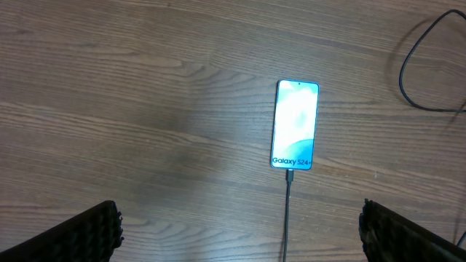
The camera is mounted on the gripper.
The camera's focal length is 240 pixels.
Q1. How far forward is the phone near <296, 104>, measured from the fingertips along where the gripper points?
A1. roughly 0.328 meters

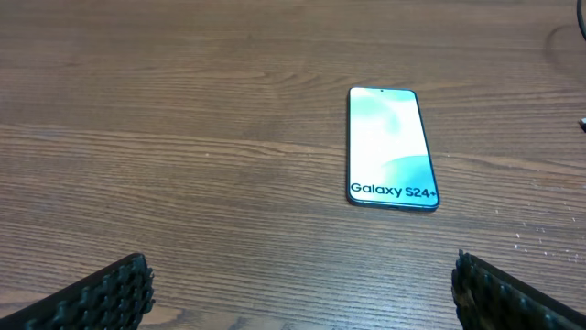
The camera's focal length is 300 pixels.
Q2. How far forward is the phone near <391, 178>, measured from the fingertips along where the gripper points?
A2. roughly 0.155 meters

